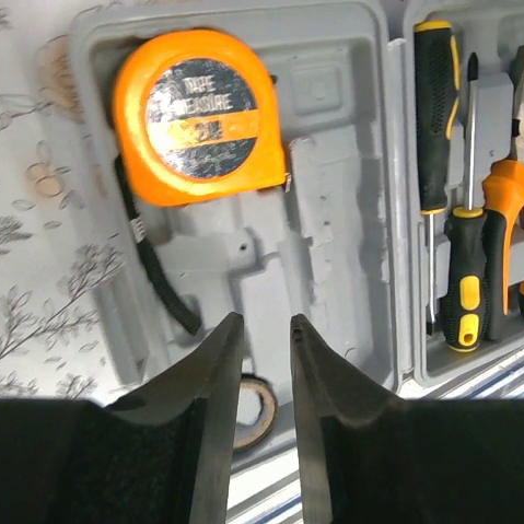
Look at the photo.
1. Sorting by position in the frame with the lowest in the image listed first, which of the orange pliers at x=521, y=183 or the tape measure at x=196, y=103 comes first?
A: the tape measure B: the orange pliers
B
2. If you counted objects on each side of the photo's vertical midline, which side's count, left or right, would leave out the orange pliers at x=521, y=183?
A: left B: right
A
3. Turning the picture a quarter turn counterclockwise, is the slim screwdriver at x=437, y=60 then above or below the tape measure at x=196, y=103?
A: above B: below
A
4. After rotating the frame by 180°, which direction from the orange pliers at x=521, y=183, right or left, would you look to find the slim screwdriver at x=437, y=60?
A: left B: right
B
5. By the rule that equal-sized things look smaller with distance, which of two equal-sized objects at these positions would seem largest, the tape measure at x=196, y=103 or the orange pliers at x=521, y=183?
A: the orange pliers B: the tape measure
B
